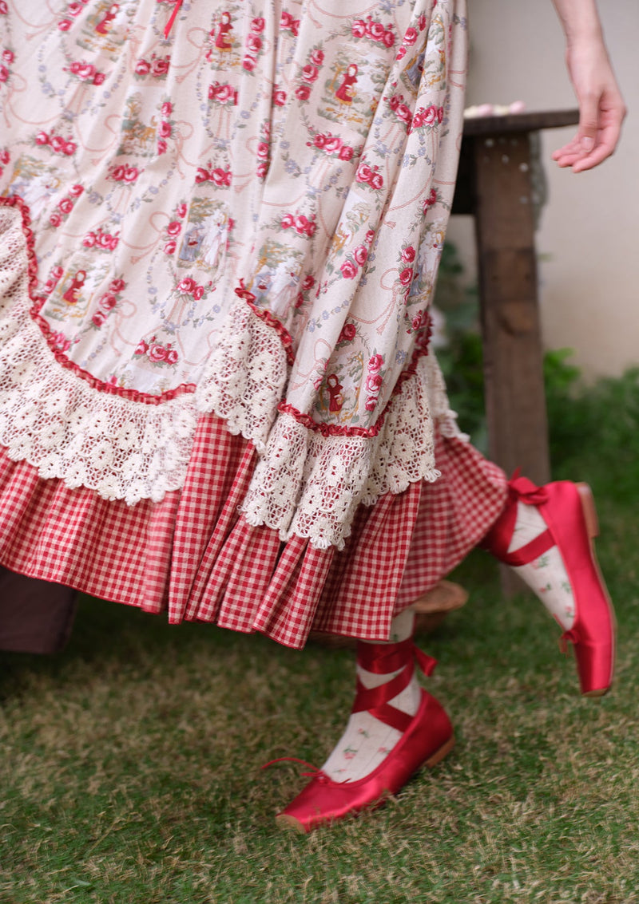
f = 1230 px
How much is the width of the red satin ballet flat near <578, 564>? Around 0.10 metres across.
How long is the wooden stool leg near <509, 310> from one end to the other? Looks like 0.64 metres.
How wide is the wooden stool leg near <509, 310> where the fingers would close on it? roughly 0.08 metres
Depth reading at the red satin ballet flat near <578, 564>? Around 1.33 metres.
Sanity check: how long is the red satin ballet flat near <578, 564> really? About 0.26 metres.
